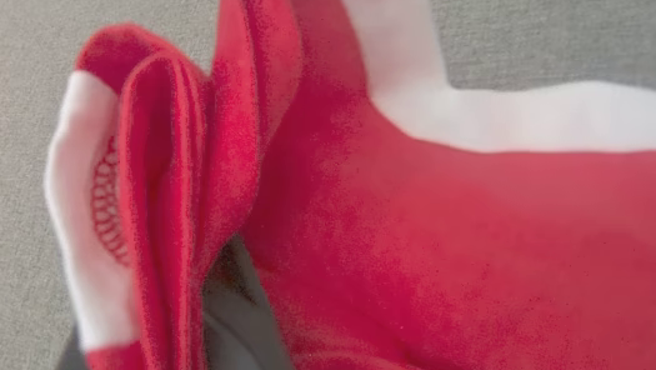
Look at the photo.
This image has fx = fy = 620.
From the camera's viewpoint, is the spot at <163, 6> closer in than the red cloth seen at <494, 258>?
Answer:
no
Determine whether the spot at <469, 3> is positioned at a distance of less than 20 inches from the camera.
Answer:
yes
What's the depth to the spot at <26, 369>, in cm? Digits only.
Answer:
23.6
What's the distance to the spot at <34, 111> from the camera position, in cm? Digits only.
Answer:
30.9
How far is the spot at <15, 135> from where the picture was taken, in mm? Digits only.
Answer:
308
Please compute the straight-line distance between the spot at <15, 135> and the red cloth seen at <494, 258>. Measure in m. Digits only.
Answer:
0.265
